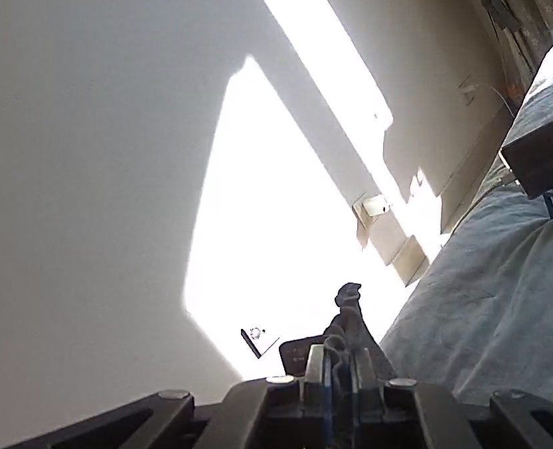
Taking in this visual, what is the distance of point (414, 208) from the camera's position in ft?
5.243

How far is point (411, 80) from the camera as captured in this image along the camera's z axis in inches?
67.02

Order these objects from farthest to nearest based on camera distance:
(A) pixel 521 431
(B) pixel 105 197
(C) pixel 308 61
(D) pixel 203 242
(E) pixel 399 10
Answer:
1. (E) pixel 399 10
2. (C) pixel 308 61
3. (D) pixel 203 242
4. (B) pixel 105 197
5. (A) pixel 521 431

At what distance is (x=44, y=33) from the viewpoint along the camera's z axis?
940 mm

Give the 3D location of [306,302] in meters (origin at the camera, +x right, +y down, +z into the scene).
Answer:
(0.076, 0.201, 1.273)

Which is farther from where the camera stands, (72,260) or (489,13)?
(489,13)

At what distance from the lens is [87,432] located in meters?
0.074

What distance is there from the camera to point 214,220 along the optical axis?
114.4cm

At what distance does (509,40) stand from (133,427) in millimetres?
2297

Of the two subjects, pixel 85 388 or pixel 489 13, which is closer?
pixel 85 388

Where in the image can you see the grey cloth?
[350, 321]

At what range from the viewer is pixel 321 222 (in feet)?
4.405

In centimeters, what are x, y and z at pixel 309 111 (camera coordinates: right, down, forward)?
(9.0, -31.8, 137.2)

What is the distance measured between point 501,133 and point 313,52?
1082mm

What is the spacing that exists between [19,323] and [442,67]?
1742 mm

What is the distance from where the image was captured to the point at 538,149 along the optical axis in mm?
562

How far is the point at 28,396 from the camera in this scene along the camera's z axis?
833mm

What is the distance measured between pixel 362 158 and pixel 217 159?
0.511 meters
